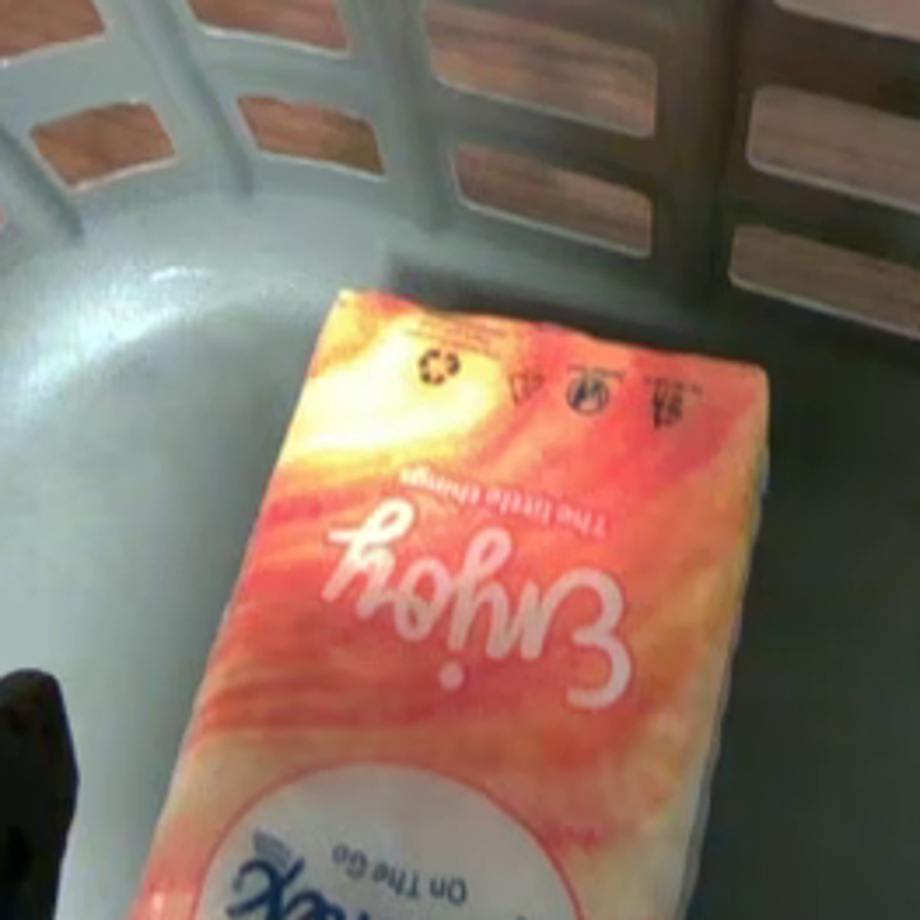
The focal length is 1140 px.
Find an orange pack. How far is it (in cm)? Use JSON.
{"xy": [606, 442], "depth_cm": 12.6}
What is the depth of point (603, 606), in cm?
11.8
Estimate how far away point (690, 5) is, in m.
0.115
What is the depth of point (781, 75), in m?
0.119
